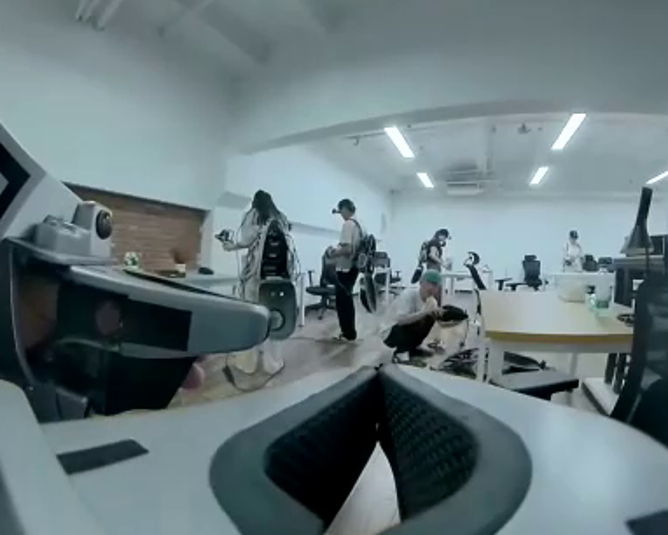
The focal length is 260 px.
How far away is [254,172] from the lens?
319.8 cm

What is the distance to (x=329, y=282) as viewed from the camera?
14.682 ft

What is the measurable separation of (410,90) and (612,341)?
2068 millimetres

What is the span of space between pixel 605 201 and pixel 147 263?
750.2 cm

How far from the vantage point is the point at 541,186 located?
4.240 meters

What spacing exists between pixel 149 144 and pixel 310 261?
2894 mm

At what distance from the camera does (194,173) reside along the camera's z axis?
2577 mm

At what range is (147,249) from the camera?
2350 millimetres

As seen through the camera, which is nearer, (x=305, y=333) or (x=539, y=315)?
(x=539, y=315)

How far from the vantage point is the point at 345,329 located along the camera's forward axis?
3.015m

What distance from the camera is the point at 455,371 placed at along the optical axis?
6.608 feet

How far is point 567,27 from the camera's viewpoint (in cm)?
100.9

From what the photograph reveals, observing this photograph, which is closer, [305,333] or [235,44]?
[235,44]

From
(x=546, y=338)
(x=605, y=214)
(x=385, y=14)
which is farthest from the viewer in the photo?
(x=605, y=214)

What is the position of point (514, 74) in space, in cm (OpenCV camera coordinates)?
(127.1, -138.8, 132.1)

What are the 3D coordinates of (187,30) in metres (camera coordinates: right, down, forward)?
(-1.591, -2.291, 1.937)

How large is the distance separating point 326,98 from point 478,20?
1.490 meters

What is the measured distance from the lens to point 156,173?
2248 mm

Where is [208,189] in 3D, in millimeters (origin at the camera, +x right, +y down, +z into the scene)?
(-1387, -816, 2751)

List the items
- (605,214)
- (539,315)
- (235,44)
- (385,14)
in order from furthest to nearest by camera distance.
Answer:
(605,214) > (235,44) > (385,14) > (539,315)

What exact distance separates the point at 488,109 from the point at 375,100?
0.921 metres

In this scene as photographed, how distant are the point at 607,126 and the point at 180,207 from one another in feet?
19.554

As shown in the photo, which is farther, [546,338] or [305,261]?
[305,261]
